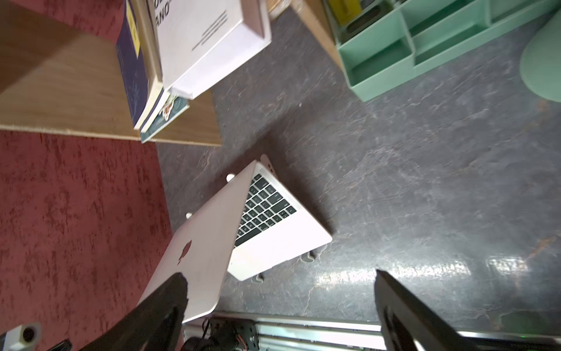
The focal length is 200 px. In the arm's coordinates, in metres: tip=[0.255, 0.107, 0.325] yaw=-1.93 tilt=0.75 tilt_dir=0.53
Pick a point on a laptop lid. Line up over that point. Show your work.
Laptop lid: pixel (197, 254)
Going straight down, the gripper lands at: (381, 201)
Offset right in the picture ~ -0.195 m
Offset up in the picture ~ -0.059 m
Picture right, in the arm's axes = (cos(yaw), sin(yaw)) = (cos(-1.93), sin(-1.93)) = (-0.352, -0.936)
Picture up, in the arm's axes = (-sin(yaw), cos(yaw)) = (0.936, -0.352)
Move = offset right * picture right + offset up * picture up = -0.195 * (-0.352, -0.936) + (-0.059) * (0.936, -0.352) = (0.013, 0.203) m
Goal = tip + move = (0.255, 0.107) + (0.013, 0.203) = (0.268, 0.310) m
Length of the move = sqrt(0.013**2 + 0.203**2) = 0.203 m
Lined up before the move (within 0.02 m)? 0.203 >= 0.02, so no
